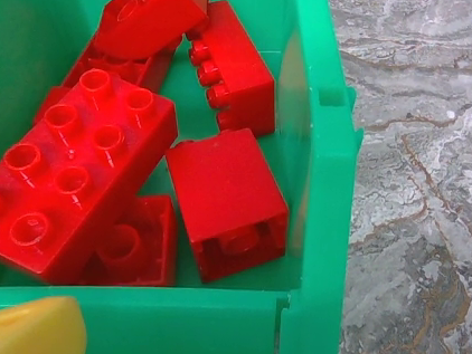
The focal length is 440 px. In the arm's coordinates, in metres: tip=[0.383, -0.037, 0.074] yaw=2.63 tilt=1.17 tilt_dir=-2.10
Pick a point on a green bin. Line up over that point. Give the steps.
Green bin: pixel (320, 121)
Going straight down, the gripper lands at: (296, 336)
Gap right in the image ≈ 0.005 m
Gap up in the image ≈ 0.037 m
Image right, in the arm's axes = (cos(yaw), sin(yaw)) = (cos(2.63), sin(2.63)) = (-0.872, 0.490)
Image up, in the arm's axes = (-sin(yaw), cos(yaw)) = (-0.490, -0.872)
Move = gap right × image right + gap up × image up = 0.005 × (-0.872, 0.490) + 0.037 × (-0.490, -0.872) = (-0.022, -0.030) m
Target = tip + move = (0.383, -0.037) + (-0.022, -0.030) = (0.361, -0.067) m
Distance to move = √((-0.022)² + (-0.030)²) = 0.037 m
Already lined up (within 0.02 m)? 0.037 ≥ 0.02, so no
